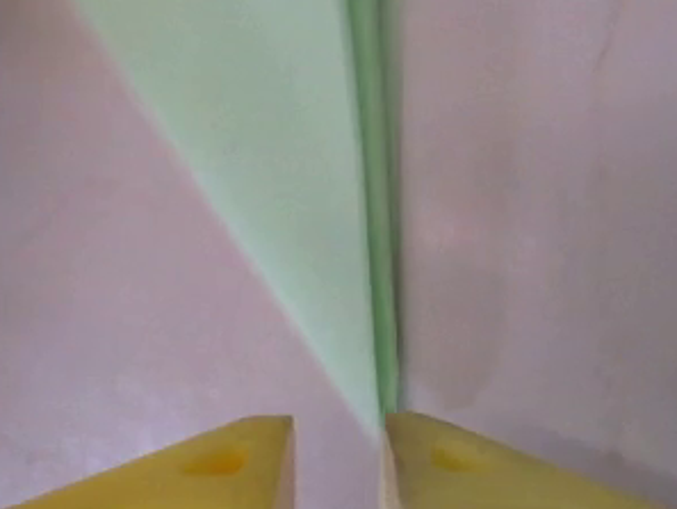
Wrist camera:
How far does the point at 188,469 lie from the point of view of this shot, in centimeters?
8.1

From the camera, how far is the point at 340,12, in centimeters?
11.3

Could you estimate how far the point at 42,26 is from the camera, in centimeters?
15.3

